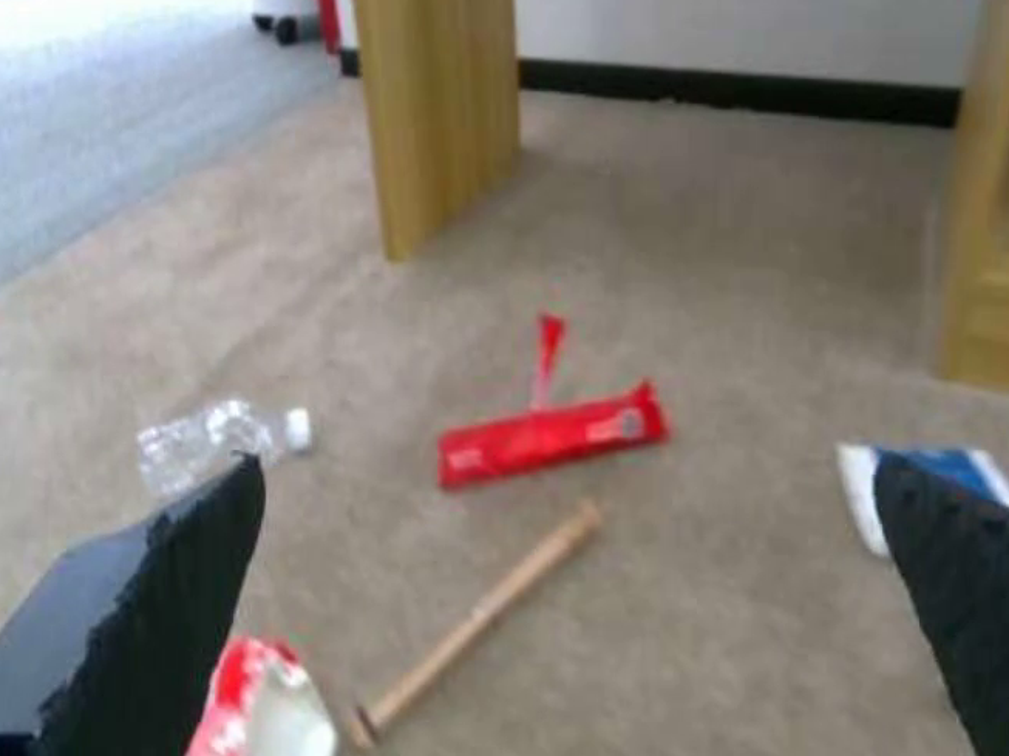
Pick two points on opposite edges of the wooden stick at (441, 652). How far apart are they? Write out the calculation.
True size: about 25.1 cm
Edges: (352, 738), (594, 506)
Size in the image = sqrt((594 - 352)^2 + (738 - 506)^2) = 335 px
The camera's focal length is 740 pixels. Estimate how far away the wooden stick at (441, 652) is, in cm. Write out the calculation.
Distance = focal length * true size / size in the image = 740 * 25.1 / 335 = 55.4 cm
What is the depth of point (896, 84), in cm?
120.9
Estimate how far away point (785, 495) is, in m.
0.659
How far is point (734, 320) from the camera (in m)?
0.862
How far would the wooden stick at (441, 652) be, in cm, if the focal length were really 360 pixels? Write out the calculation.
Distance = focal length * true size / size in the image = 360 * 25.1 / 335 = 27.0 cm
